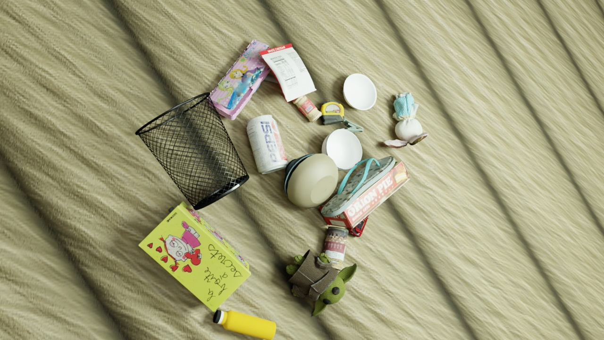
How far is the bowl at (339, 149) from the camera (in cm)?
118.4
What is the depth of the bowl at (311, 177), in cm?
109.2
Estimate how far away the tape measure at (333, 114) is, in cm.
121.1
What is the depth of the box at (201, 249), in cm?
95.3
